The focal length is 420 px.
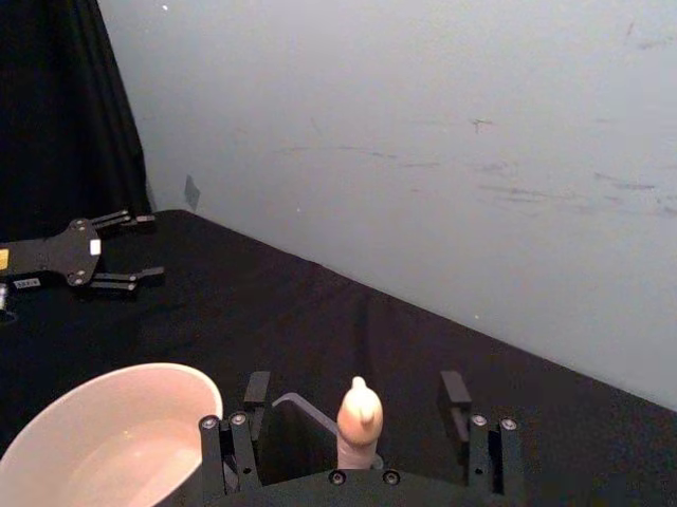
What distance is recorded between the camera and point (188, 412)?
12.38 inches

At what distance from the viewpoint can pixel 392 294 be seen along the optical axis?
53.6cm

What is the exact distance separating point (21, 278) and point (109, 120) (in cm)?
66.7

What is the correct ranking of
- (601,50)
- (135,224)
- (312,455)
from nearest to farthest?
(312,455) → (601,50) → (135,224)

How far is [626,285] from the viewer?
340mm

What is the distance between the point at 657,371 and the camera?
34.7 centimetres

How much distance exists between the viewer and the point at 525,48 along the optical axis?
1.087 ft

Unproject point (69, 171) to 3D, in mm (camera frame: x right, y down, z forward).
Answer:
(-584, -180, 904)

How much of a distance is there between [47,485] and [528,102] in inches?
17.69

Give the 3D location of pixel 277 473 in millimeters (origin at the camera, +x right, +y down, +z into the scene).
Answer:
(-32, 120, 226)

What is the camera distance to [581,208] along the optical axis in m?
0.344

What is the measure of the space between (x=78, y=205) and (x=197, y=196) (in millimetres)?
321

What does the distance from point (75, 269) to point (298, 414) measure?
0.866 ft

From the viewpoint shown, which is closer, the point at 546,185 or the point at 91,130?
the point at 546,185

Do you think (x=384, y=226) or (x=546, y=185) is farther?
(x=384, y=226)

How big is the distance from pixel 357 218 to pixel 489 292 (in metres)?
0.187

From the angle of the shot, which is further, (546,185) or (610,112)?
(546,185)

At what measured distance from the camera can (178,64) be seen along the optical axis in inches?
27.82

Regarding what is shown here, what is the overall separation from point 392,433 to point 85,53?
93.1cm

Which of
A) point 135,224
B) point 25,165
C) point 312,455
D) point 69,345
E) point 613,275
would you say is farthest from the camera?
point 25,165

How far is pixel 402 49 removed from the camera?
16.00 inches

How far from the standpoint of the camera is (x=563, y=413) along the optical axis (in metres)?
0.341

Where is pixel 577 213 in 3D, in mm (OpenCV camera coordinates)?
(203, -34, 348)
